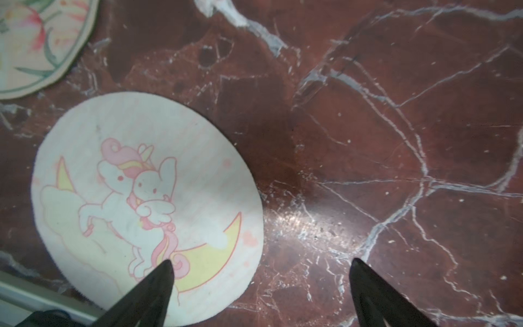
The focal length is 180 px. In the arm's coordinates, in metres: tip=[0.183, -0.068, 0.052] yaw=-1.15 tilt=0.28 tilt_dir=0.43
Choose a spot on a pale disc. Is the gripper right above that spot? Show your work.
Pale disc: pixel (164, 148)
Spot straight below the gripper: (261, 224)
Offset right in the picture ≈ -0.068 m
Offset up in the picture ≈ 0.053 m
Picture right, in the arm's axes = (cos(yaw), sin(yaw)) = (cos(-1.15), sin(-1.15)) = (0.408, -0.913)
Picture up, in the arm's axes = (-sin(yaw), cos(yaw)) = (0.913, 0.408)
Move = offset right · picture right + offset up · picture up = -0.068 · (0.408, -0.913) + 0.053 · (0.913, 0.408) = (0.021, 0.084) m
Target = tip + move = (0.183, -0.068) + (0.021, 0.084) = (0.204, 0.016) m
Distance to move = √(0.021² + 0.084²) = 0.087 m
Lined up (within 0.02 m)? 0.087 ≥ 0.02, so no
